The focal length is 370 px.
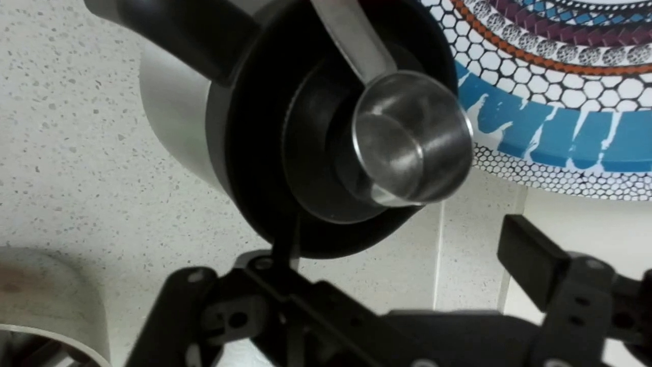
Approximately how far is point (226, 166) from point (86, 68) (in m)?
0.180

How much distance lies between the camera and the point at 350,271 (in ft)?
1.491

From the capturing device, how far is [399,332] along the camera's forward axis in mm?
79

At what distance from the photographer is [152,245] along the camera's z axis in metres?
0.317

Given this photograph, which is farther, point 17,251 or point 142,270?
point 142,270

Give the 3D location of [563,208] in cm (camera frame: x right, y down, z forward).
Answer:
(24.4, 2.4, 38.9)

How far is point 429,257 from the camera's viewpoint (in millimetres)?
519

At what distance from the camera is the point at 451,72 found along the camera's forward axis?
0.182 meters

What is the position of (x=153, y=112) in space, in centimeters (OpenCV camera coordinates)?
(-11.4, -4.7, 24.3)

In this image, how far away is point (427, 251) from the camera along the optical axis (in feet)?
1.662

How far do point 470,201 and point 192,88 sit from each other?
0.359 meters

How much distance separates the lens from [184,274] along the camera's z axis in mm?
106

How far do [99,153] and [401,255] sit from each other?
1.170 ft

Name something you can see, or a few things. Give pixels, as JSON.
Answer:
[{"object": "deep round bowl", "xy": [407, 142]}]

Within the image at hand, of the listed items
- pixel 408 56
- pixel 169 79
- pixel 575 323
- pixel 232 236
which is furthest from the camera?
pixel 232 236

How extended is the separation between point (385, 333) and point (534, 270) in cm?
8.3

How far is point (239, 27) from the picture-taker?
13.4 cm

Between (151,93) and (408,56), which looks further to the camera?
(151,93)
